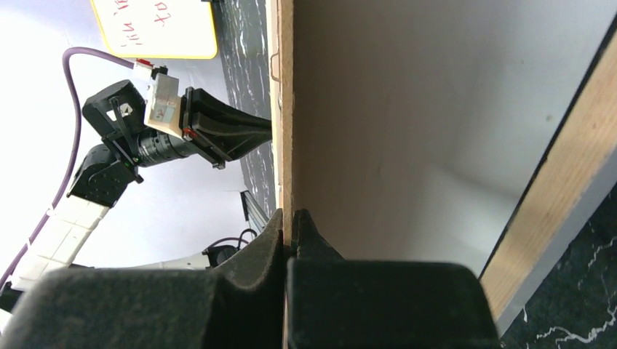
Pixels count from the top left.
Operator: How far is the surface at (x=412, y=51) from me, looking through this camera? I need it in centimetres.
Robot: 18.0 centimetres.
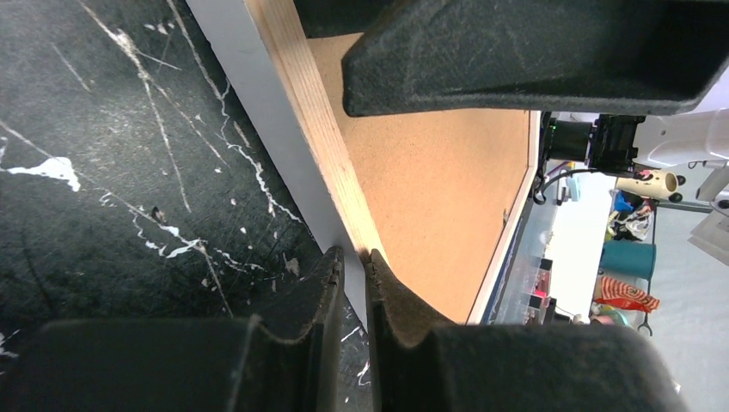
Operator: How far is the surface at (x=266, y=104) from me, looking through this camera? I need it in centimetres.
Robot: 10.3 centimetres.
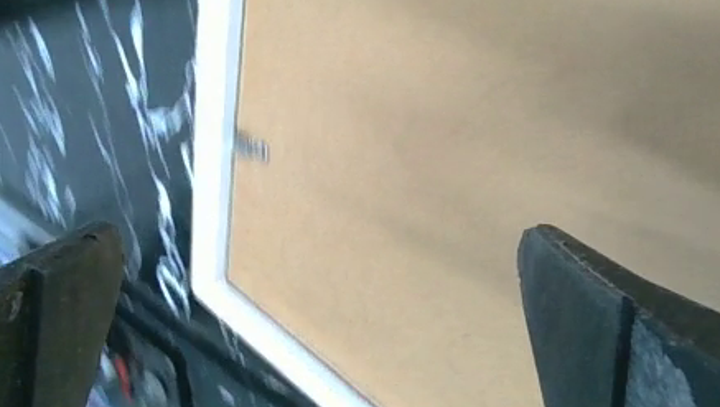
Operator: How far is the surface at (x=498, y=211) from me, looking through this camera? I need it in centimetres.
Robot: 21.8 centimetres.
